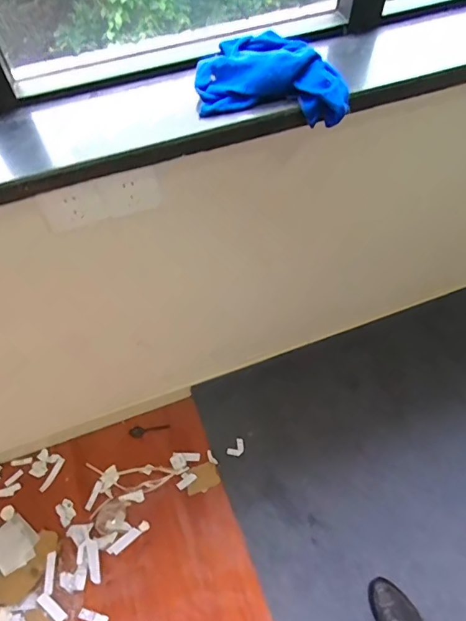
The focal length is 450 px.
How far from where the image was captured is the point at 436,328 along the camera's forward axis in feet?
4.840

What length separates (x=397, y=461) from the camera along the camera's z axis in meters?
1.345

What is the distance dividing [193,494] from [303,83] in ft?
3.565

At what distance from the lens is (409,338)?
147.3 cm

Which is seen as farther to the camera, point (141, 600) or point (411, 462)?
point (411, 462)

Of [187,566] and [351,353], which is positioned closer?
[187,566]

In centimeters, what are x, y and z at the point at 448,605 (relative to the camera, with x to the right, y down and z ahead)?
(54.1, 73.8, 112.9)

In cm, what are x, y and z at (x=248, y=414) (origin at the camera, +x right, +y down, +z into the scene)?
(4.6, 31.7, 137.4)

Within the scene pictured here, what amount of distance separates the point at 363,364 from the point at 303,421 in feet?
0.912

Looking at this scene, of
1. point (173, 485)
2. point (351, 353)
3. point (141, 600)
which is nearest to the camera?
point (141, 600)

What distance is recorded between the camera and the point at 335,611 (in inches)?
44.88

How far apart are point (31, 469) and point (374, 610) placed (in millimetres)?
1010

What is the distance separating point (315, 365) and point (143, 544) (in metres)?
0.715

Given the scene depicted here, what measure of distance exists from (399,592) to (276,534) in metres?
0.338

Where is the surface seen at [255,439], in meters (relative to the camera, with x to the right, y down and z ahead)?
(0.066, 0.387, 1.354)

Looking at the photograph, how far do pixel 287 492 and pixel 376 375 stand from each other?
0.466m

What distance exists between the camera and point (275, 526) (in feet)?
4.065

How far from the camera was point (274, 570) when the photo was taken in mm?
1189

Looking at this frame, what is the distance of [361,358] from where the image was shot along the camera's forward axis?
57.69 inches

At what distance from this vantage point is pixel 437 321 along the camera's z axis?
1.478 metres

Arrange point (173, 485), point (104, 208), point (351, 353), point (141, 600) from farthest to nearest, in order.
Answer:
point (351, 353) > point (173, 485) > point (141, 600) > point (104, 208)

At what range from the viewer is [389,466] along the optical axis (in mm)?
1339

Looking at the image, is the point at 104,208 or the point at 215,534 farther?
the point at 215,534
